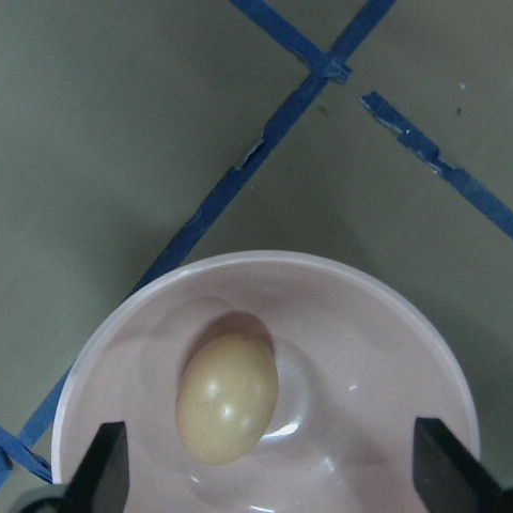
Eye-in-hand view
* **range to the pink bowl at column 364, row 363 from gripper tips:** 7.6 cm
